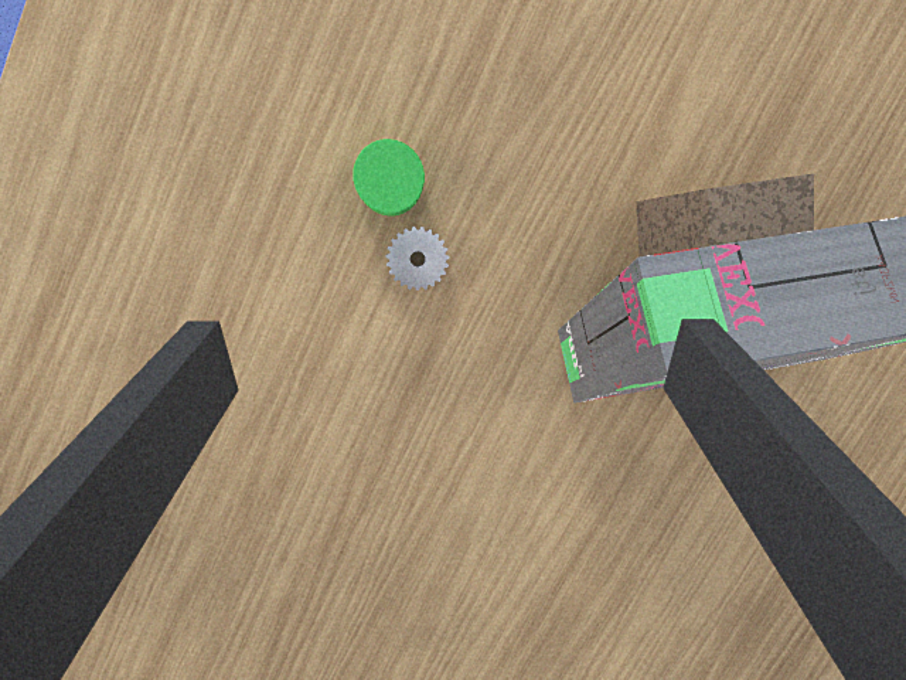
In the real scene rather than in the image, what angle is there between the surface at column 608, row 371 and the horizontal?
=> 90 deg.
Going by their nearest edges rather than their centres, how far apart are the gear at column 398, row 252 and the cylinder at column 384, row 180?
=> 7 mm.
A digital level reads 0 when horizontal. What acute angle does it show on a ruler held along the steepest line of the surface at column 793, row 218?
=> 0 deg.
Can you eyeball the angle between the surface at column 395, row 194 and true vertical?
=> 90 deg.
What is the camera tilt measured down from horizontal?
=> 77 deg.
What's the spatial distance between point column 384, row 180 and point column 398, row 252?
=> 33 mm.
